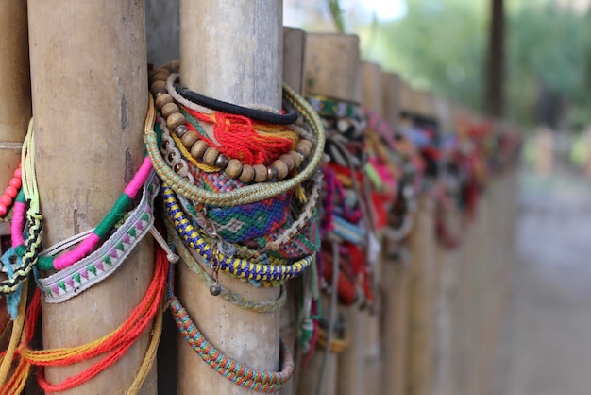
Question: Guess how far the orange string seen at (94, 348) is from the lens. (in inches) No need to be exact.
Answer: 19

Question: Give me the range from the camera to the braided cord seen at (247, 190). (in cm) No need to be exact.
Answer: 49

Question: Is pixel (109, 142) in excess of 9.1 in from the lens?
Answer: yes

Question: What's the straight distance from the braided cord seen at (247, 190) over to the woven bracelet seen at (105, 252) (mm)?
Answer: 78

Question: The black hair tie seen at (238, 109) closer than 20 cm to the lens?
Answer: no

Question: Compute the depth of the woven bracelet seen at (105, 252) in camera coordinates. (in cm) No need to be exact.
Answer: 47

